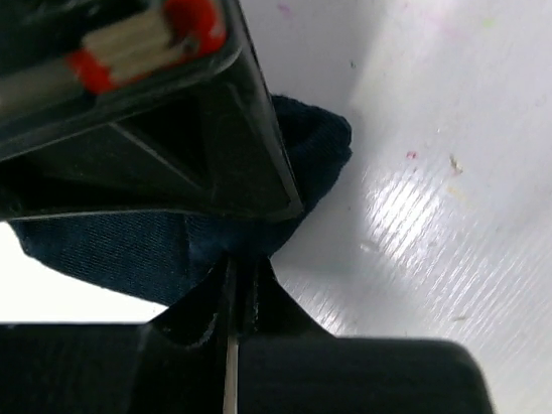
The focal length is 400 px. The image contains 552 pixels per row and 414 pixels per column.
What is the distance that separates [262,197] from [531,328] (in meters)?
0.11

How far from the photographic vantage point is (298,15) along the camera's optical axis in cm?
13.1

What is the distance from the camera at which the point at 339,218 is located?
0.15 m

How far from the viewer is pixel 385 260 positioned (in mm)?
148

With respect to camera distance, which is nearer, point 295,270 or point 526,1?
point 526,1

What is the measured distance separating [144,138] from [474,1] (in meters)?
0.11

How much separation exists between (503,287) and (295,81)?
0.10 metres

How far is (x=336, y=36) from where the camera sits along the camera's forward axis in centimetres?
13.1

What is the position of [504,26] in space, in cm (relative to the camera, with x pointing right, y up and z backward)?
(7.0, 5.5, -12.2)

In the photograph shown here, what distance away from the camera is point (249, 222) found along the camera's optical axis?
0.13 meters

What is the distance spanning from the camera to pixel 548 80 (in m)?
0.12

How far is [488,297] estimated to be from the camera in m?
0.14

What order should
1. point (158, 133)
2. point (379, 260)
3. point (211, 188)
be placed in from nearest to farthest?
point (158, 133), point (211, 188), point (379, 260)

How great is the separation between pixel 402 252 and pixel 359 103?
0.06 m

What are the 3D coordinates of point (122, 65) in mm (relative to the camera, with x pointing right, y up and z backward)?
(-20, 19, -52)

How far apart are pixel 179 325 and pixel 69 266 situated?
4.06 inches

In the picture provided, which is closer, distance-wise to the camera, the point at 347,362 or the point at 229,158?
the point at 347,362

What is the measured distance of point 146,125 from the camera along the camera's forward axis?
0.07 m

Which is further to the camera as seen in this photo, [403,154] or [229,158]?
[403,154]

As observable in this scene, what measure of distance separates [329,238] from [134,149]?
3.39 inches

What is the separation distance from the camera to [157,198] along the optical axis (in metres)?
0.10

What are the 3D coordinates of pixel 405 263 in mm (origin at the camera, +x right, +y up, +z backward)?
(48, -21, -147)

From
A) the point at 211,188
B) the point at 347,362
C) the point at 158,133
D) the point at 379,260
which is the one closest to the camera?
the point at 347,362
